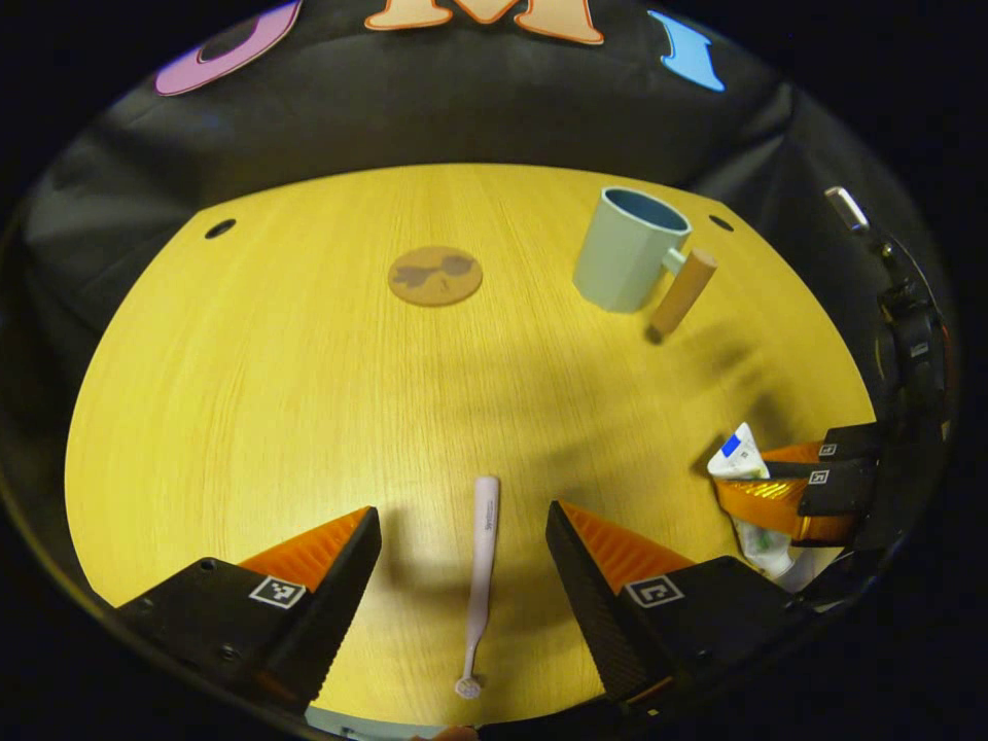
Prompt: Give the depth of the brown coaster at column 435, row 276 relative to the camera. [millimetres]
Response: roughly 276 mm

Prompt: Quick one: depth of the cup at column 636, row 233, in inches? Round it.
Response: roughly 8 in

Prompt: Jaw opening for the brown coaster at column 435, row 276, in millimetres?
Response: roughly 83 mm

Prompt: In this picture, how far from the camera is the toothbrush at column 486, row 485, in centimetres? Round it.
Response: roughly 18 cm

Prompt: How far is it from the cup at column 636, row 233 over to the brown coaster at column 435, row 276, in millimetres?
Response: roughly 172 mm

